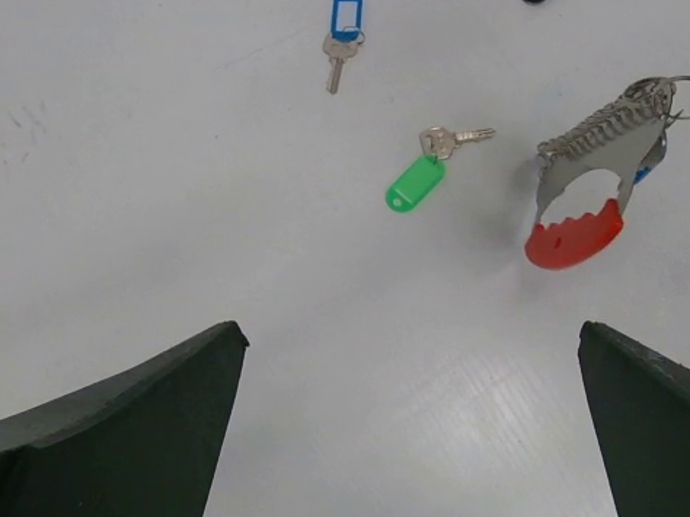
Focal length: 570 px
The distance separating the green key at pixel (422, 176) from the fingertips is 10.0 inches.
